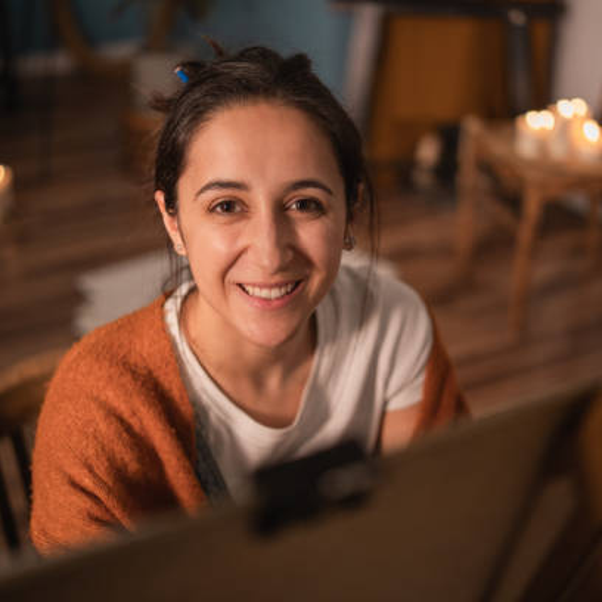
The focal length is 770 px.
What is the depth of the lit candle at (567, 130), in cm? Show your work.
Edges: (567, 98), (567, 158)
Physical size ~ 18.5 cm
Apparent size = 158 - 98 = 60 px
Depth = focal length * physical size / apparent size = 770 * 18.5 / 60 = 237.4 cm
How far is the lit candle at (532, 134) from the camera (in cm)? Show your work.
Edges: (534, 110), (534, 159)
Physical size ~ 15.1 cm
Apparent size = 159 - 110 = 49 px
Depth = focal length * physical size / apparent size = 770 * 15.1 / 49 = 237.3 cm
